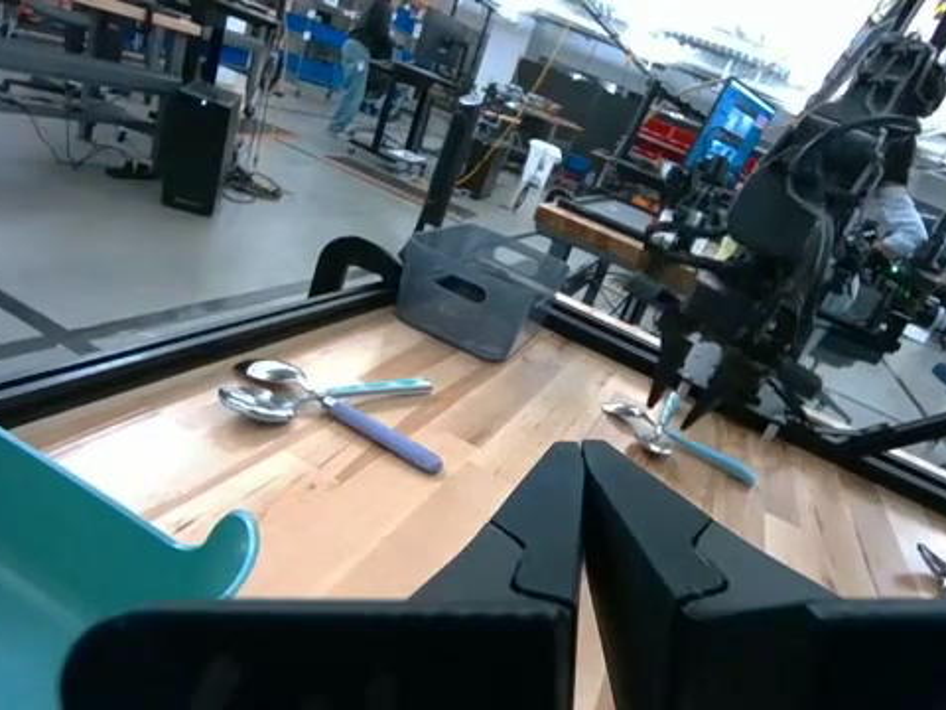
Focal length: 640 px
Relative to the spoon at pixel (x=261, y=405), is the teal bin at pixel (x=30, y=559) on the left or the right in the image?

Left

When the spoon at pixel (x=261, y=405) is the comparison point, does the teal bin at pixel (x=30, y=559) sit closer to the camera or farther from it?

Closer

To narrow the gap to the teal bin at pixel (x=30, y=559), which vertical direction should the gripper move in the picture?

Down

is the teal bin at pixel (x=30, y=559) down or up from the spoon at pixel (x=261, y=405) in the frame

Down

